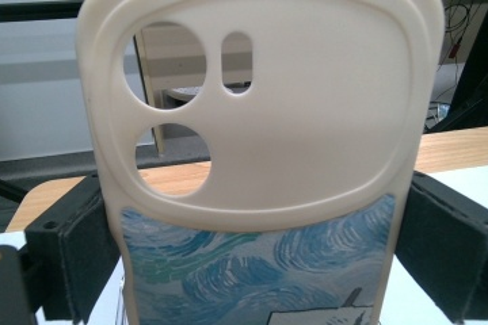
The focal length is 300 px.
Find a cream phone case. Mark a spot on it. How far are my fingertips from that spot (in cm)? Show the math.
Where the fingertips would meet: pixel (248, 181), depth ~ 11.4 cm
Cream phone case: pixel (260, 136), depth ~ 6.6 cm
Forward = object depth - fingertip depth = 6.6 - 11.4 = -4.8 cm
Right of the fingertips ~ -0.1 cm
Down from the fingertips ~ -1.3 cm
Straight-line distance = sqrt(forward**2 + right**2 + down**2) = sqrt((-4.8)**2 + (-0.1)**2 + (-1.3)**2) = 5.0 cm
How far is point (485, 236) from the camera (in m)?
0.060
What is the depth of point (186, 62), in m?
1.234
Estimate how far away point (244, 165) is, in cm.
6.8
